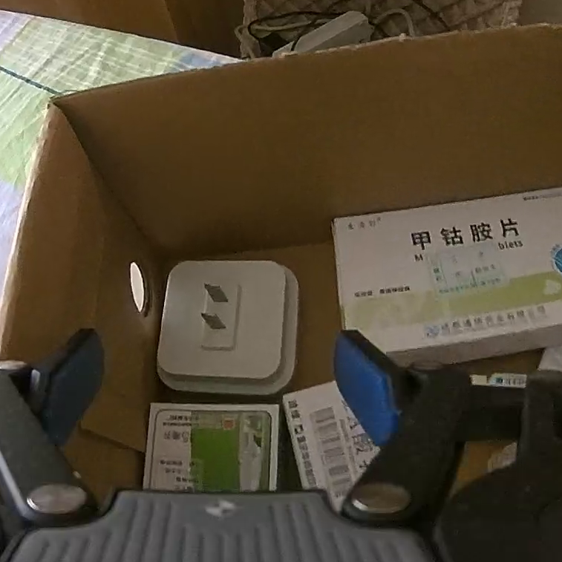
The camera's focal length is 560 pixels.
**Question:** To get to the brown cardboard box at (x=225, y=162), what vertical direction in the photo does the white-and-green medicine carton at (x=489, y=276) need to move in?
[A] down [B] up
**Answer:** B

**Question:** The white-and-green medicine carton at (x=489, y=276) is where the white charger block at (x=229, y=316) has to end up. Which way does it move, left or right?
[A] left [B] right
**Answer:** B

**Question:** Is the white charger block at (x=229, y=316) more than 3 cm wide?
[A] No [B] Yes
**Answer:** B

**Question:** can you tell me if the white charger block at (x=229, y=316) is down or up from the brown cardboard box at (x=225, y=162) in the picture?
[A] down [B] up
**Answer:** A

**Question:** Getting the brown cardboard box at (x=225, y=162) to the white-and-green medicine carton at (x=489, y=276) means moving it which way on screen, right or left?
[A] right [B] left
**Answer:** A

